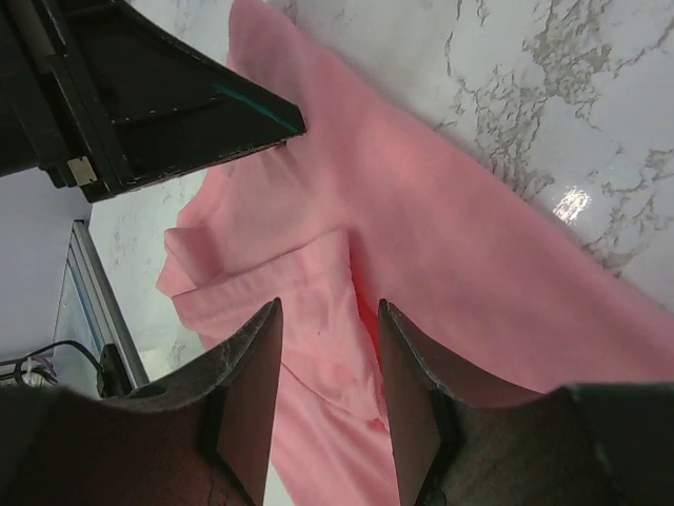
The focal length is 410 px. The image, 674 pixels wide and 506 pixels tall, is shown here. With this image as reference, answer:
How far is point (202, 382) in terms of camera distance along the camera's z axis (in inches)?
3.11

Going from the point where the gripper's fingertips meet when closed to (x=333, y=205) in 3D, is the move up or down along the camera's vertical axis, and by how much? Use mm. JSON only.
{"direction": "up", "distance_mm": 45}

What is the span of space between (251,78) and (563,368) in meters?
0.210

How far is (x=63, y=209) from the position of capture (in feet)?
1.875

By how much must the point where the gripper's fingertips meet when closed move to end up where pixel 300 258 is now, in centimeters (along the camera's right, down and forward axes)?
(-1.6, -1.8, 7.2)

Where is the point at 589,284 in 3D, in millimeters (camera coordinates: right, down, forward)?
(85, 10, 137)

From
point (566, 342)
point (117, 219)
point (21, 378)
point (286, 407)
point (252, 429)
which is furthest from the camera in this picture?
point (21, 378)

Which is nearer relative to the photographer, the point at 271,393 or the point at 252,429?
the point at 252,429

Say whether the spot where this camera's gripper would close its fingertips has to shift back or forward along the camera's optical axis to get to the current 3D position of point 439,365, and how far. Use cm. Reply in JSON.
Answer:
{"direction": "back", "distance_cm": 6.1}

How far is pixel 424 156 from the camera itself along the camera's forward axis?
0.173 meters

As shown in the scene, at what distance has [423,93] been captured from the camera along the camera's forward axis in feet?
0.586

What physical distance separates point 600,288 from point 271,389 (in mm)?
111

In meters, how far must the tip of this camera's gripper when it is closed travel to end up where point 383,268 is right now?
0.052

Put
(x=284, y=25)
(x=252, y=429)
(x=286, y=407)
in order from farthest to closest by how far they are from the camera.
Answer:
(x=286, y=407)
(x=284, y=25)
(x=252, y=429)

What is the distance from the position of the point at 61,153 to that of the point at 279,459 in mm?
207

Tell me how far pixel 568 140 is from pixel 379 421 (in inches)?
5.66

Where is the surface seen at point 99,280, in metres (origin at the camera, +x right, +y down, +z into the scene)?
(-0.300, 0.034, 0.521)

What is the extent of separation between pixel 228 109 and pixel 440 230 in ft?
0.338

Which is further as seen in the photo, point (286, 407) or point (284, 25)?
point (286, 407)

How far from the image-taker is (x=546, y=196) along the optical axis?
145 millimetres

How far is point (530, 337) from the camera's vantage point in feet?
0.496

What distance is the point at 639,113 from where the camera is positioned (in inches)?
4.93

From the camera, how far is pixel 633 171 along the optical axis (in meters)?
0.127

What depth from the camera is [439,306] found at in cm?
17.7

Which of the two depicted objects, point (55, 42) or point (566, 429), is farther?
point (55, 42)

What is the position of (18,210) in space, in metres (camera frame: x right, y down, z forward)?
(-0.418, -0.058, 0.537)

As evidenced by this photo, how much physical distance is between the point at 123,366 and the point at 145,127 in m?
0.390
